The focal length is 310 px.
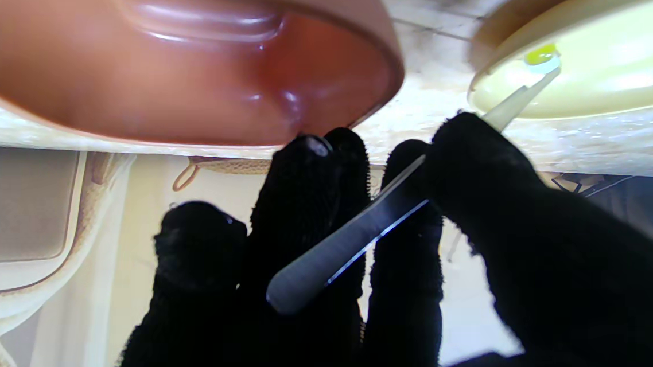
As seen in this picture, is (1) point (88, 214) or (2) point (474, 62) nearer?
(2) point (474, 62)

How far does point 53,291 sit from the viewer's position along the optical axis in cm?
27.0

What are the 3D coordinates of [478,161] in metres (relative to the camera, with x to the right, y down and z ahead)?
(0.033, -0.005, 0.068)

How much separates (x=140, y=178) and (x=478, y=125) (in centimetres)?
34.8

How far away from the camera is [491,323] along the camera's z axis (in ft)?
1.417

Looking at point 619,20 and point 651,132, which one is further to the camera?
point 651,132

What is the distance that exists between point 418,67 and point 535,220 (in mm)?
105

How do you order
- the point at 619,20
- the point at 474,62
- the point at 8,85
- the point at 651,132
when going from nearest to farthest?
the point at 8,85 < the point at 619,20 < the point at 474,62 < the point at 651,132

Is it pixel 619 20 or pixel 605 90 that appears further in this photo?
pixel 605 90

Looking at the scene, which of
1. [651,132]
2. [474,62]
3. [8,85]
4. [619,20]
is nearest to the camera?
[8,85]

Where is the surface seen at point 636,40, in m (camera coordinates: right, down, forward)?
(0.111, -0.051, 0.113)

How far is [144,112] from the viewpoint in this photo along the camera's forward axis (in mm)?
107

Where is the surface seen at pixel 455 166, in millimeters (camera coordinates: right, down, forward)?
(29, -4, 71)

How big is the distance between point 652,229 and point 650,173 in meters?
0.112

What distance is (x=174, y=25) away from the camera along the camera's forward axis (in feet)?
0.317

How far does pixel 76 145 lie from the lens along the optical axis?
28.1 centimetres

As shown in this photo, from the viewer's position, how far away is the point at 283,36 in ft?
0.322

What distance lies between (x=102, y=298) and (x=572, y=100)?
0.378m

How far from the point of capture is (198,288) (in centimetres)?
6.9

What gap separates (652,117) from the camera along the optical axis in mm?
225

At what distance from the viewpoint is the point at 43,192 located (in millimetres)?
291

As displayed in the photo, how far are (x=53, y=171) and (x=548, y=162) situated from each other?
1.912 feet

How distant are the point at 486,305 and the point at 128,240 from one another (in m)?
0.453
